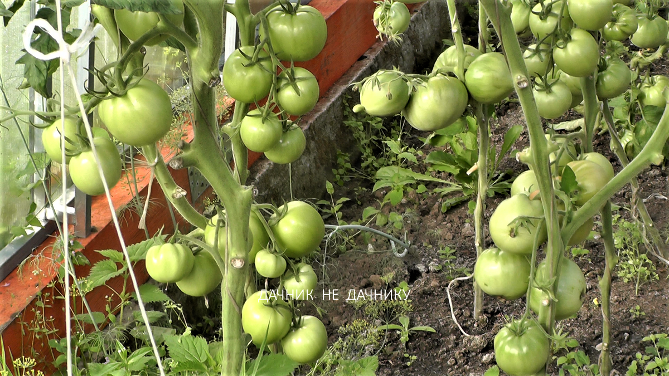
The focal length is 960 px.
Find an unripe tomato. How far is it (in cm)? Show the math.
Location: (137, 113)
Opposite edges: (102, 122), (171, 106)
Span in pixels = sqrt((171 - 102)^2 + (122 - 106)^2) = 71 px
Physical span: about 6.6 cm
Distance = focal length * physical span / span in pixels = 960 * 6.6 / 71 = 89.2 cm
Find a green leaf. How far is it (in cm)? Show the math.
Location: (187, 348)
Opposite edges: (165, 343), (208, 353)
Span in pixels = sqrt((208 - 165)^2 + (353 - 343)^2) = 44 px
Physical span: about 5.3 cm
Distance = focal length * physical span / span in pixels = 960 * 5.3 / 44 = 115.6 cm
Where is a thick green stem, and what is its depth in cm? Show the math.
Location: (481, 200)
Opposite edges: (476, 318), (484, 104)
Span in pixels = sqrt((484 - 476)^2 + (318 - 104)^2) = 214 px
Physical span: about 32.7 cm
Distance = focal length * physical span / span in pixels = 960 * 32.7 / 214 = 146.7 cm
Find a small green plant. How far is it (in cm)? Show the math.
Location: (632, 253)
Opposite edges: (619, 215), (638, 293)
Span in pixels = sqrt((638 - 619)^2 + (293 - 215)^2) = 80 px
Physical span: about 14.2 cm
Distance = focal length * physical span / span in pixels = 960 * 14.2 / 80 = 170.4 cm
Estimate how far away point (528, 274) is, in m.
1.090
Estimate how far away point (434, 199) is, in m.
2.033
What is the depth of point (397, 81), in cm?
112.0
